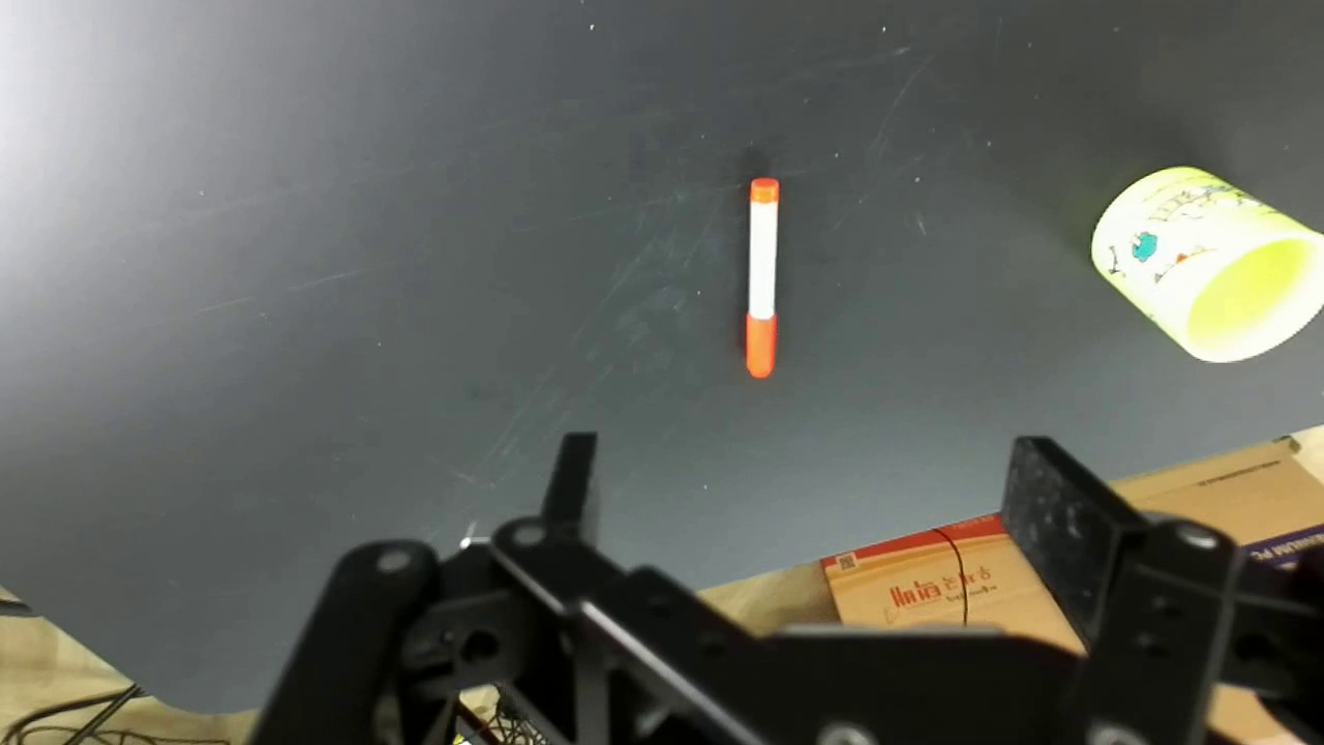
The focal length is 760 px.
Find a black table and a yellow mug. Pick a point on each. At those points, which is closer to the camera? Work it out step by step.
Black table: pixel (310, 415), depth ≈ 52.8 cm
Yellow mug: pixel (1190, 248), depth ≈ 43.1 cm
Comparison: 43.1 < 52.8
Closer: yellow mug
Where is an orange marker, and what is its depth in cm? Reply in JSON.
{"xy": [763, 274], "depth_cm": 47.8}
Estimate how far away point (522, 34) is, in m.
0.396
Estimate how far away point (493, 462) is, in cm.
57.2
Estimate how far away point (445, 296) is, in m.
0.483
